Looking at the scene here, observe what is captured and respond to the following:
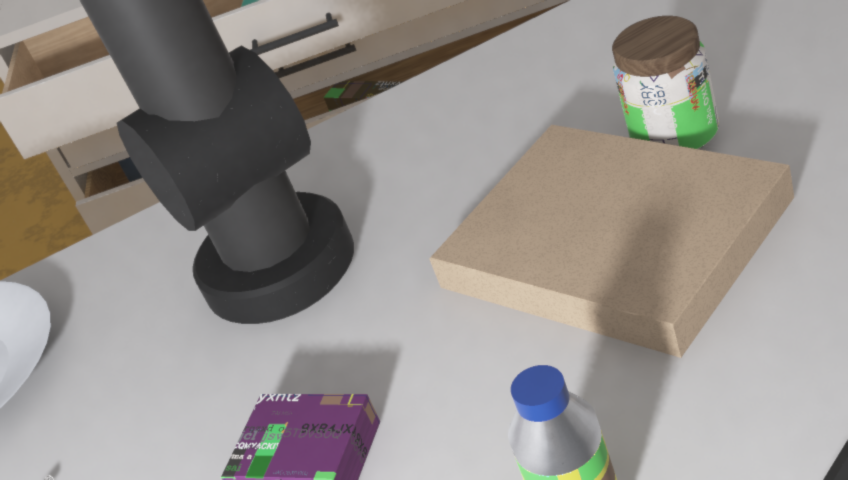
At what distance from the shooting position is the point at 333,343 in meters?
0.920

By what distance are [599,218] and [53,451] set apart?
0.445 meters

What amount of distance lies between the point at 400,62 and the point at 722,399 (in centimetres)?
136.1

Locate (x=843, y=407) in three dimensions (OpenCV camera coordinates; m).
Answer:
(0.251, 0.100, 0.732)

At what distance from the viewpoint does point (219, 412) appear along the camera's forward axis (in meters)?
0.899

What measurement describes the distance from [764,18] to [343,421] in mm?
548

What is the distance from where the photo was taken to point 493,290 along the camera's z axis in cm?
88.7

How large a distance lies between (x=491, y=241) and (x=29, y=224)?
189.3cm

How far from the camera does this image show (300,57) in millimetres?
1681

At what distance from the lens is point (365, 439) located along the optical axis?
2.682 feet

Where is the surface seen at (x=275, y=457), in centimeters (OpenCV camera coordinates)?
(-9.8, 14.3, 80.2)

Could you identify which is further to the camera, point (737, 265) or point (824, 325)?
point (737, 265)

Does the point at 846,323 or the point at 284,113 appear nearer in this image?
the point at 846,323

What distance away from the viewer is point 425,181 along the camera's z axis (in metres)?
1.047

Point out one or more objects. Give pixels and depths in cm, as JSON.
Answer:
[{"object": "box", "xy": [616, 235], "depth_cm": 86.7}, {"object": "bottle", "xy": [555, 430], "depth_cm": 66.1}]

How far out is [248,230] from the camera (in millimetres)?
936

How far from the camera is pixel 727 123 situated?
981 mm

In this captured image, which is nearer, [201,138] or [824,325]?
[824,325]
